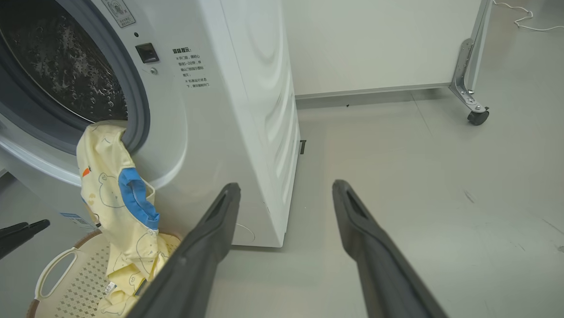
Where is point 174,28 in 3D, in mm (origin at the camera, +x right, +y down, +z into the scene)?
(-113, -137, 242)

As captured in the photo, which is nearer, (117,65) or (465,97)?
(117,65)

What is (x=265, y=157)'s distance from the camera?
16.44 inches

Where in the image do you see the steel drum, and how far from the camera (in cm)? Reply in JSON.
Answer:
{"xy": [64, 59], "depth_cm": 45.0}

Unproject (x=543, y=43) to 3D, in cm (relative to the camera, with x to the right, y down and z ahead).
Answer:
(137.2, -60.9, 111.6)

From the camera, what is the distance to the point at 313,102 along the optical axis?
1048 millimetres

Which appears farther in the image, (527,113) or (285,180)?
(527,113)

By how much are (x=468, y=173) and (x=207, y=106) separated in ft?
2.357

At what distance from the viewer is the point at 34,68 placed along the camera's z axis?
432 millimetres

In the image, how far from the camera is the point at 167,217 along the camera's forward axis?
1.700ft

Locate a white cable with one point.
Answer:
(535,30)

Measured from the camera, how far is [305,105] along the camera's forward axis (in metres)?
1.049

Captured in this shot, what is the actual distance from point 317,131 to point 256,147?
0.554m

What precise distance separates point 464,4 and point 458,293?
2.772 feet

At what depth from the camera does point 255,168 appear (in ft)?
1.218

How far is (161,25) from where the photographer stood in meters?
0.243

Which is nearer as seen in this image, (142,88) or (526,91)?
(142,88)

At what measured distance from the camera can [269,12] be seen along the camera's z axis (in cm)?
44.6

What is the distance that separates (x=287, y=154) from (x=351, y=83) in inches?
18.85

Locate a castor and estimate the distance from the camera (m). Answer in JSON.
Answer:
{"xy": [477, 116], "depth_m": 0.763}
